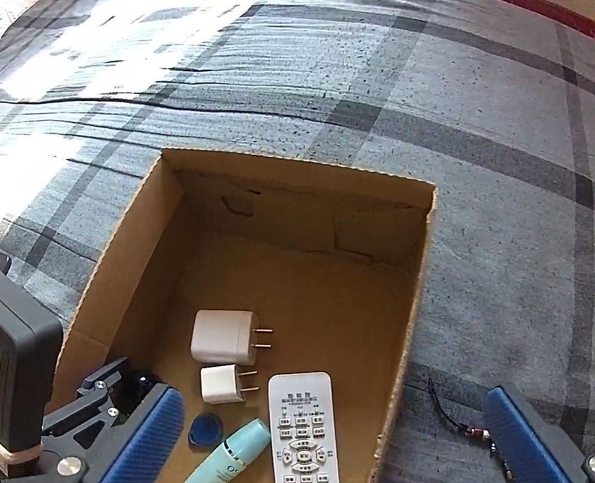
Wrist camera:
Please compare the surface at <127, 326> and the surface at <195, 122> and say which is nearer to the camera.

The surface at <127, 326>

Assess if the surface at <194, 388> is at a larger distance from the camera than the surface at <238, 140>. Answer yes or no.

No

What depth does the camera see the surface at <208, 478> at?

22.8 cm

